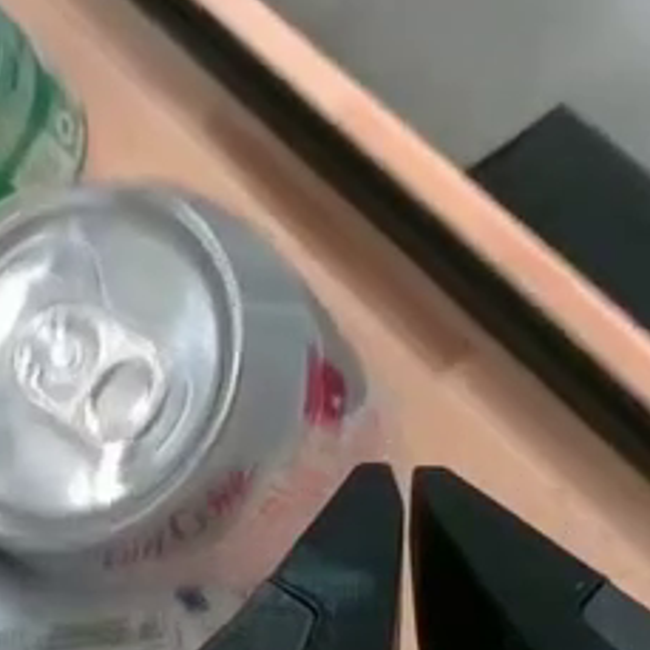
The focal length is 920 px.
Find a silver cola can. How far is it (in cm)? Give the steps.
Position in the image: (131, 390)
Endpoints: (15, 556), (237, 223)
Size in the image = sqrt((237 - 15)**2 + (556 - 223)**2) = 400 px
Actual size ~ 5.7 cm
Depth = focal length * actual size / size in the image = 920 * 5.7 / 400 = 13.1 cm
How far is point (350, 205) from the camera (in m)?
0.43
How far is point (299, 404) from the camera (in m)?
0.14
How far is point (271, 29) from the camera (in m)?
0.44
